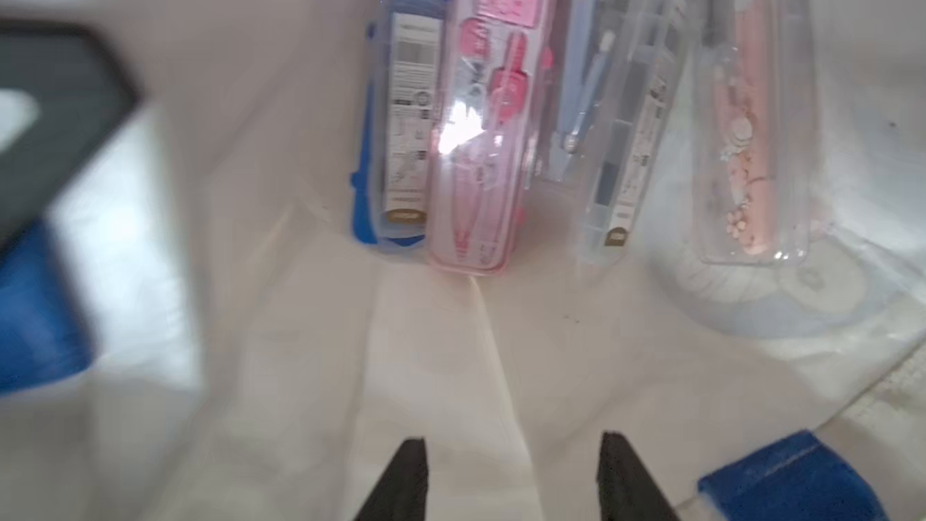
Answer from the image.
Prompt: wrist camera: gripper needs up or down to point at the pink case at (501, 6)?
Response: up

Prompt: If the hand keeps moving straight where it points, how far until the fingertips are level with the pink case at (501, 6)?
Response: 6.3 inches

